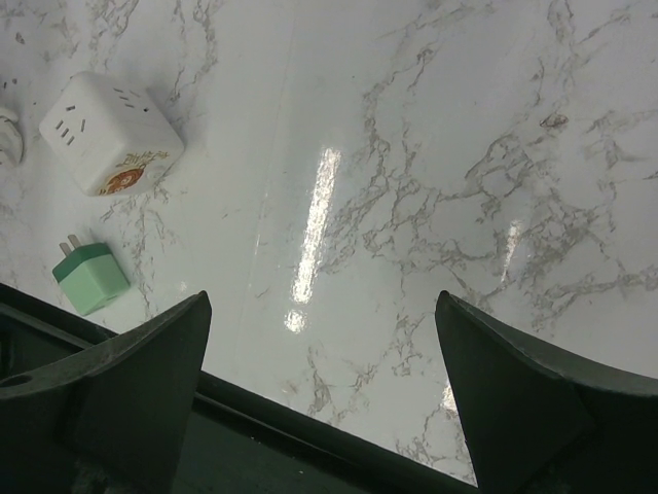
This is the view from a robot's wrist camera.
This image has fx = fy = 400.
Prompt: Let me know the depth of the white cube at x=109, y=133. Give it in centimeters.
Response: approx. 23.7 centimeters

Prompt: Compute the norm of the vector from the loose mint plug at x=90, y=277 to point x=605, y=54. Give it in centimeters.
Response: approx. 35.6 centimeters

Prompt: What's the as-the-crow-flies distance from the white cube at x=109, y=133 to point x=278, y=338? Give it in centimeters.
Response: approx. 17.1 centimeters

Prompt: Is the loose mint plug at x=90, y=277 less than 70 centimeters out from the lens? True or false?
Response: true

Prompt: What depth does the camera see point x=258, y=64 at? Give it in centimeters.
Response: approx. 26.1 centimeters

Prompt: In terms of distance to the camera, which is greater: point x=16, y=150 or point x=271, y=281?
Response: point x=16, y=150

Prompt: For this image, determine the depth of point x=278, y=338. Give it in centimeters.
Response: approx. 28.9 centimeters

